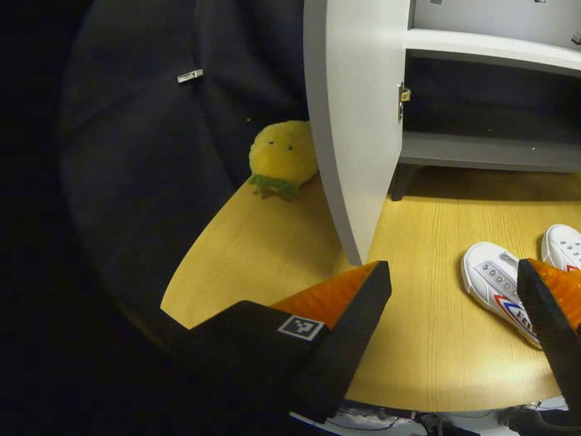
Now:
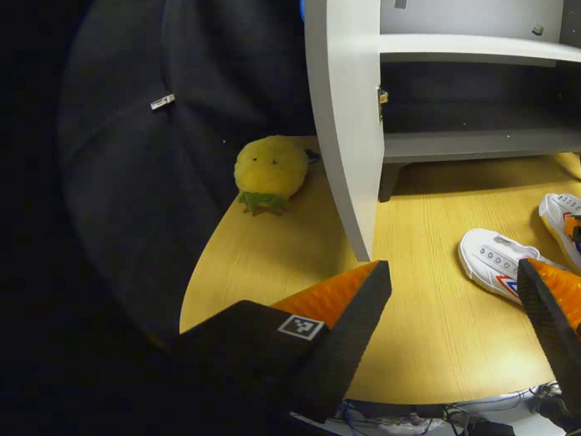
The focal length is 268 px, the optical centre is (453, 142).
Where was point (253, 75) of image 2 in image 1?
[283, 59]
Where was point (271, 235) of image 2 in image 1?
[276, 221]
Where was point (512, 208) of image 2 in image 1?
[526, 223]
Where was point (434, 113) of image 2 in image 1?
[461, 116]
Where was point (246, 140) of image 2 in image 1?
[267, 122]
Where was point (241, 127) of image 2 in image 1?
[268, 108]
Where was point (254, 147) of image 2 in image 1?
[272, 131]
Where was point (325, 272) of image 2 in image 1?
[324, 266]
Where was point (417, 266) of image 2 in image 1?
[417, 272]
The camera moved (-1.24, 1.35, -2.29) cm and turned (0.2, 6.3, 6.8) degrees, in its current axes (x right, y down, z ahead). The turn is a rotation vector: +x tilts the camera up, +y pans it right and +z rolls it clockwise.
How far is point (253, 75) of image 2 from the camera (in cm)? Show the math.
In image 1: (283, 59)
Lens distortion: too large to triangulate
Depth ≈ 61.9 cm
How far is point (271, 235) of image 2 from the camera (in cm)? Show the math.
In image 1: (276, 221)
Lens distortion: too large to triangulate
Depth ≈ 38.5 cm
